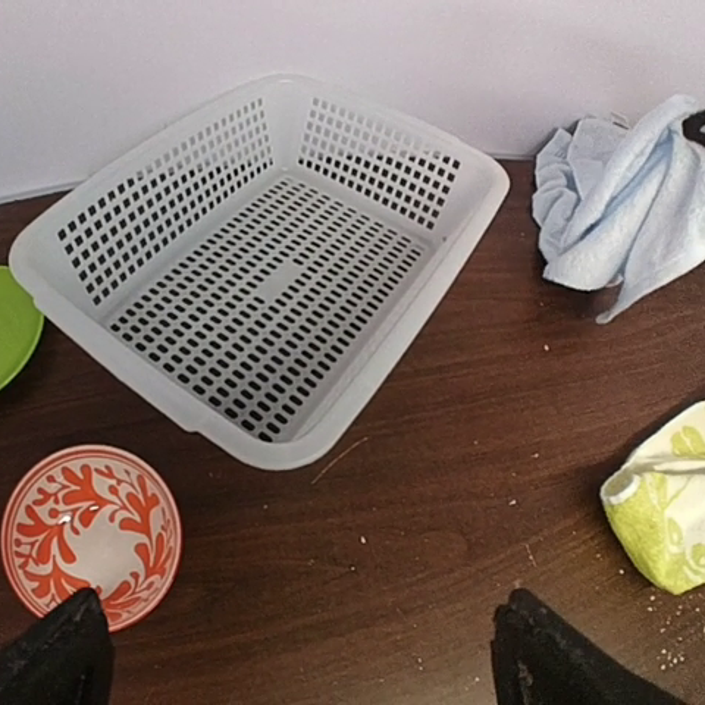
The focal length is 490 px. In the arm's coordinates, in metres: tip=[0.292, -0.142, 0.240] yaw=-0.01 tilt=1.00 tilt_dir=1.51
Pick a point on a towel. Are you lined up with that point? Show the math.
Towel: pixel (677, 503)
Spot straight below the gripper: (273, 643)
Offset right in the image ≈ 0.321 m
Offset up in the image ≈ 0.073 m
Image right, in the arm's axes = (cos(yaw), sin(yaw)) = (cos(-0.01), sin(-0.01)) = (1.000, -0.010)
Image up, in the arm's axes = (-sin(yaw), cos(yaw)) = (0.010, 1.000)
Move = offset right × image right + offset up × image up = 0.321 × (1.000, -0.010) + 0.073 × (0.010, 1.000) = (0.322, 0.070) m
Goal = tip + move = (0.292, -0.142) + (0.322, 0.070) = (0.614, -0.072) m
Distance to move = √(0.322² + 0.070²) = 0.330 m
Lined up (within 0.02 m)? 0.330 ≥ 0.02, so no
